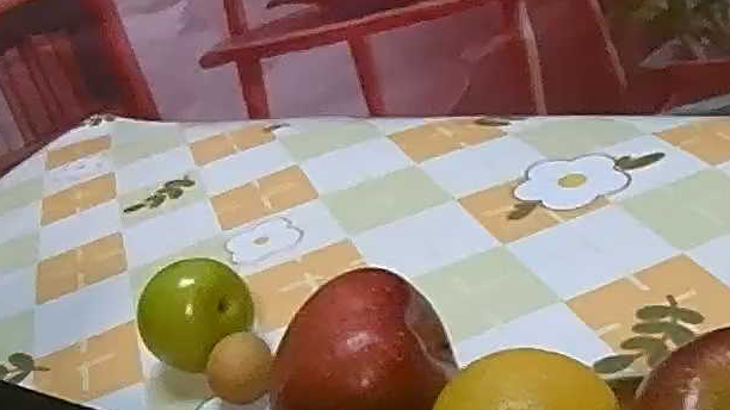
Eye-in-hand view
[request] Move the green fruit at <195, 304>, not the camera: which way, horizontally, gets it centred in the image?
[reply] Right
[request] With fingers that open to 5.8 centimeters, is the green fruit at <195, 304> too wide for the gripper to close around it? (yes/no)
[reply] No
